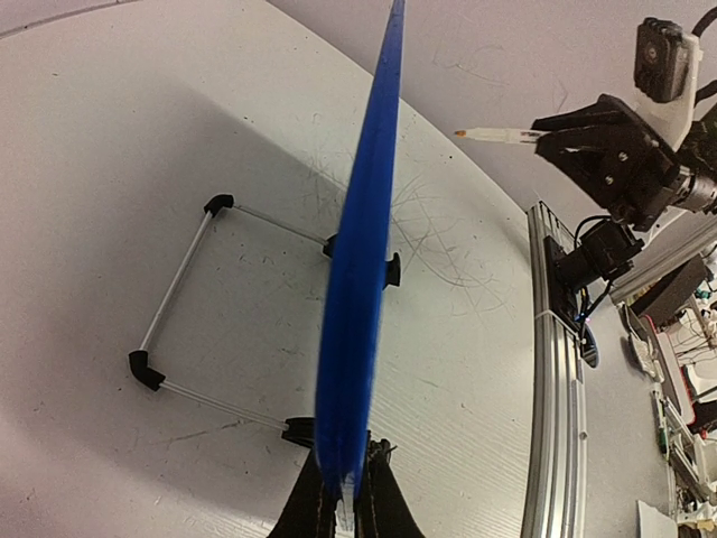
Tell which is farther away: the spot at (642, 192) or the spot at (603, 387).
The spot at (603, 387).
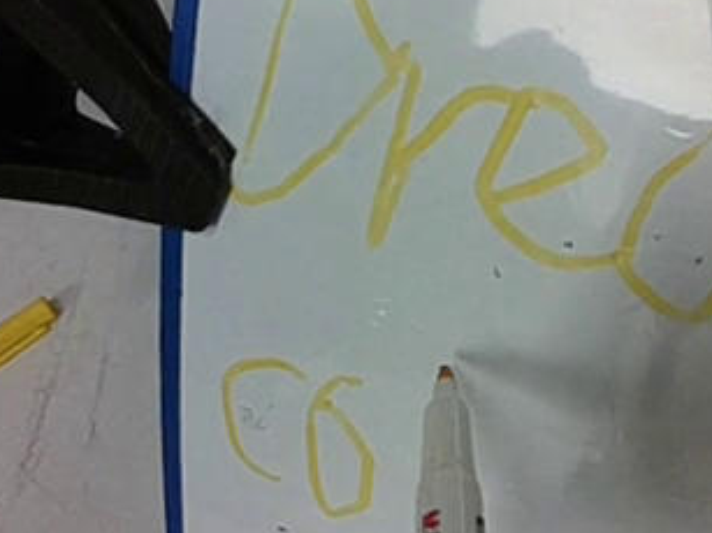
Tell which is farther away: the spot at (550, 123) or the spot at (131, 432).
The spot at (131, 432).
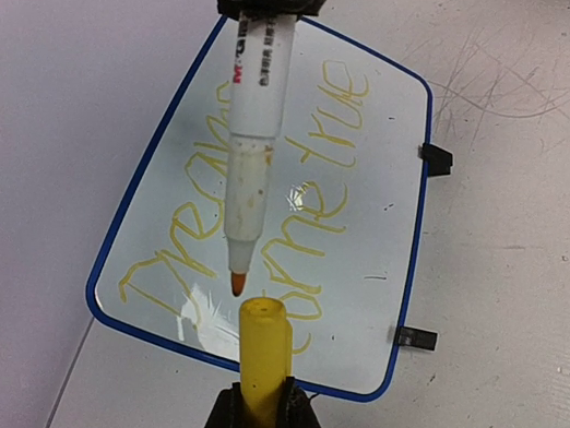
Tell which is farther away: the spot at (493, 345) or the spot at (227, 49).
The spot at (227, 49).
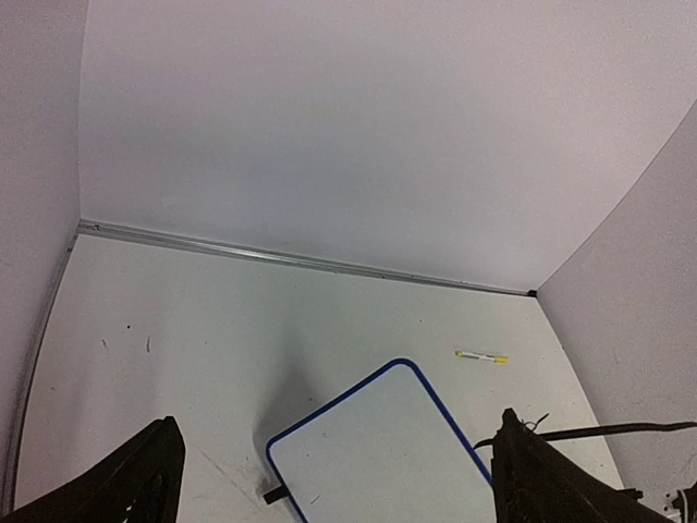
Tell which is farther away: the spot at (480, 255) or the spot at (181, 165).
The spot at (480, 255).
